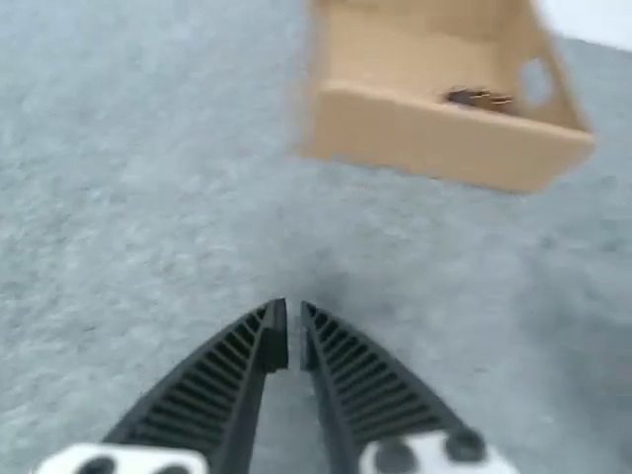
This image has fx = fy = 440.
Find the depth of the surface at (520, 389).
27.3 centimeters

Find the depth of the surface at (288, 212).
29.1 centimeters

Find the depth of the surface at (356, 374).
9.8 centimeters

